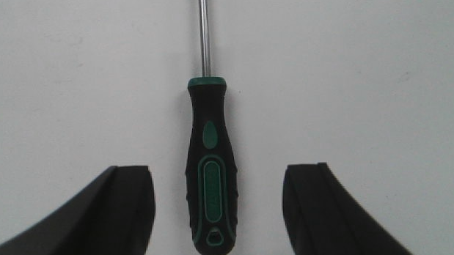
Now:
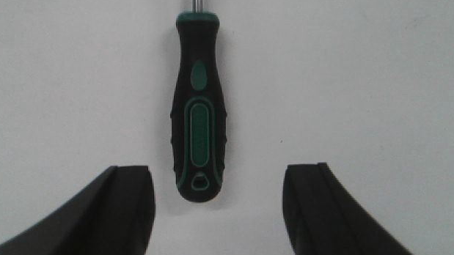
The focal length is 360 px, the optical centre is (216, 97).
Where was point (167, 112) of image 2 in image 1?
[182, 170]
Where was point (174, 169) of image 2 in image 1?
[190, 225]
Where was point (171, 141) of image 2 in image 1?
[186, 198]
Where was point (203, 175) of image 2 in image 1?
[217, 230]
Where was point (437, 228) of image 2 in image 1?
out of view
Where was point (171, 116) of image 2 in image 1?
[186, 173]
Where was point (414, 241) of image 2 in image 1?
out of view
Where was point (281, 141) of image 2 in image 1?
hidden
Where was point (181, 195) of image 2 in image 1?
[197, 251]
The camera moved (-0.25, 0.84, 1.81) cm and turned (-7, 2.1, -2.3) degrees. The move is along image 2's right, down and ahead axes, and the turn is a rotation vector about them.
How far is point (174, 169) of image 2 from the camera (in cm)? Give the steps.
Same point in image 1: (190, 225)
Lens distortion: small
Without the rotation = (190, 225) rotated by (7, -2.1, 2.3) degrees = (174, 176)
Disparity in y = 176 - 169 = 7 px, too small to triangulate
Depth by eye ~ 23.9 cm
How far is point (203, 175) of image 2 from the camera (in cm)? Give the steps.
Same point in image 1: (217, 230)
Lens distortion: small
Without the rotation = (217, 230) rotated by (7, -2.1, 2.3) degrees = (200, 182)
Disparity in y = 182 - 175 = 7 px, too small to triangulate
Depth by eye ~ 23.2 cm
